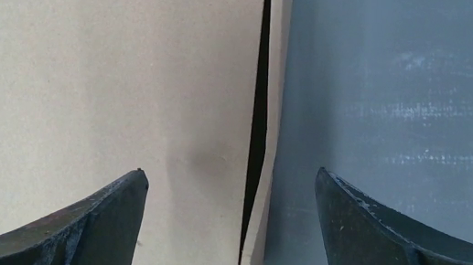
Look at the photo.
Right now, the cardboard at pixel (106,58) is 0.09 m from the gripper tips.
